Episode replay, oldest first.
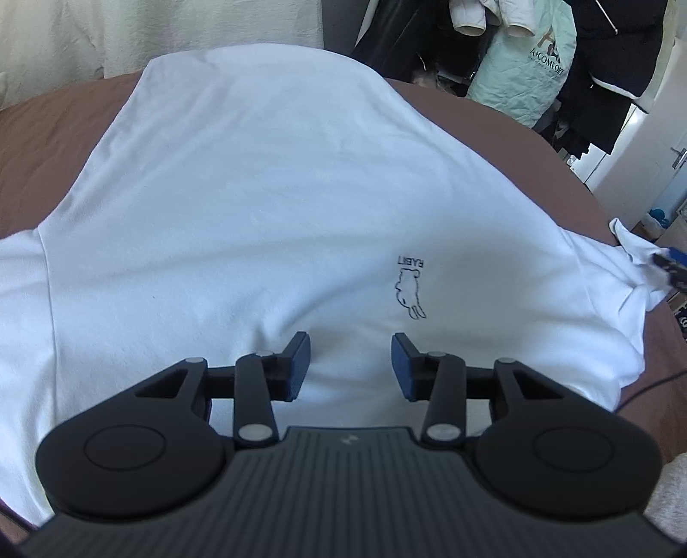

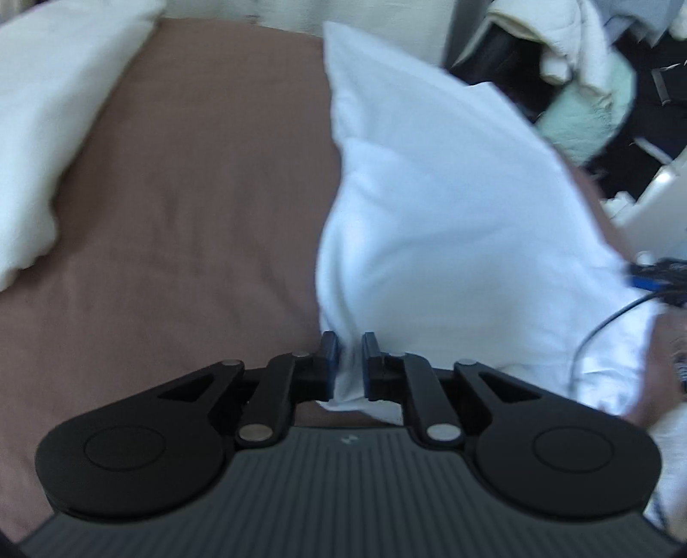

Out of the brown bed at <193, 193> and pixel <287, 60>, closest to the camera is the brown bed at <193, 193>.
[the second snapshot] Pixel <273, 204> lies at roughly 22 cm from the camera.
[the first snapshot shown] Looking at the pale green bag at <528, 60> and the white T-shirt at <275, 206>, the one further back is the pale green bag.
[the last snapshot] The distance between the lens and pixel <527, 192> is 39 cm.
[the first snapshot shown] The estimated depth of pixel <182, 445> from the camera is 5 cm.
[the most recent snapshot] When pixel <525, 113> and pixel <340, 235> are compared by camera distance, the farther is pixel <525, 113>.
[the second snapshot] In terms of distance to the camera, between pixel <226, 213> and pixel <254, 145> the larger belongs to pixel <254, 145>.
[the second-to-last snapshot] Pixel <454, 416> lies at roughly 7 cm from the camera.
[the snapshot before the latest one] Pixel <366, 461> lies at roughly 5 cm from the camera.
